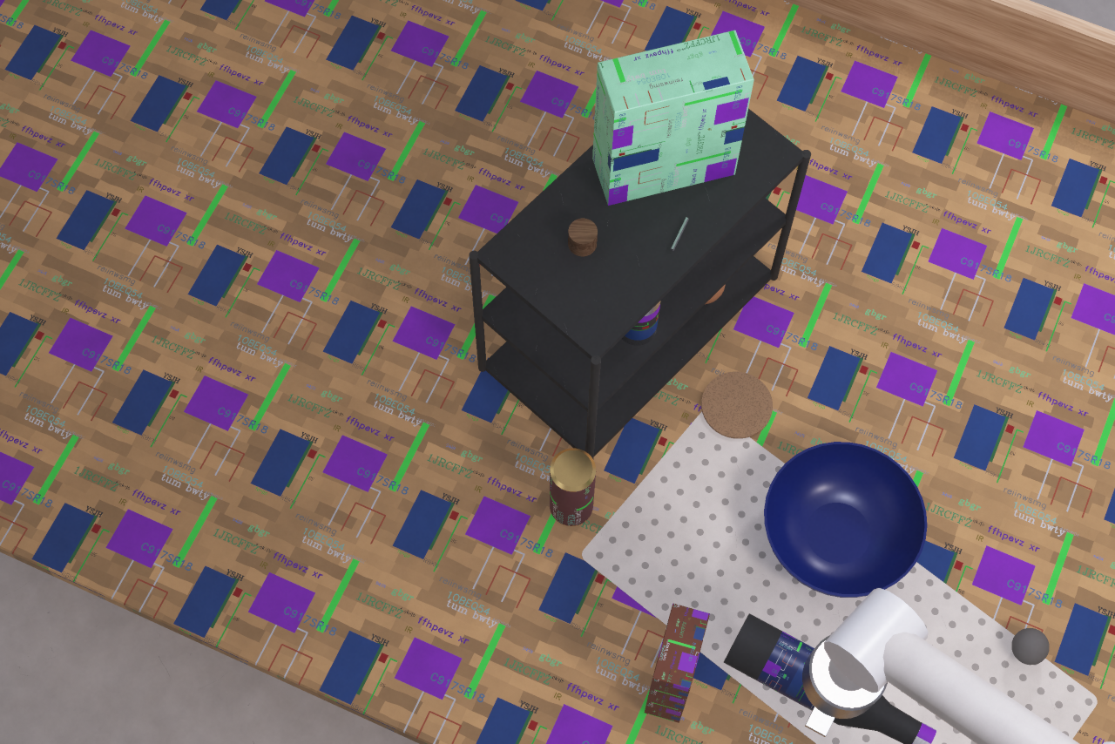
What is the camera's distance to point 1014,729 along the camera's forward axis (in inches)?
62.84

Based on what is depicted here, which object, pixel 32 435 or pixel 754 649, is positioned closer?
pixel 754 649

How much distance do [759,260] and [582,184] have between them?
38.6cm

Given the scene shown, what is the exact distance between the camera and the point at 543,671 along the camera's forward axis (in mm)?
2114

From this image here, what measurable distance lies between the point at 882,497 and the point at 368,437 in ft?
2.071

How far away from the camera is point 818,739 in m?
2.085

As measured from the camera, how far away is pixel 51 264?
2317 mm

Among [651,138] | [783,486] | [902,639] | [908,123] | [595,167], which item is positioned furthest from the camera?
[908,123]

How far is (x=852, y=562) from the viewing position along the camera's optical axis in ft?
7.102

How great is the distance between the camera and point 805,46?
2456 mm

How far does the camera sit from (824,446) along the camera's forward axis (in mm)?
2164

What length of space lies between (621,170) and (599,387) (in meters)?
0.276

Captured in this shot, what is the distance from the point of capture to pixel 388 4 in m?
2.477

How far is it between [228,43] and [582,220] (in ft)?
2.413

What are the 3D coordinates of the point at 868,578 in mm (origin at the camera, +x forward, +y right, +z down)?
(2145, 369, 245)

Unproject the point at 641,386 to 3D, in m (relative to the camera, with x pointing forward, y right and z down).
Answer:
(2.246, 0.105, 0.018)

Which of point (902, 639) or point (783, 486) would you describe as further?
point (783, 486)

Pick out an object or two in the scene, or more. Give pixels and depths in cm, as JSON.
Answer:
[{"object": "box", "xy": [676, 662], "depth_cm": 194.6}, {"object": "ball", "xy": [1030, 646], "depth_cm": 208.8}]
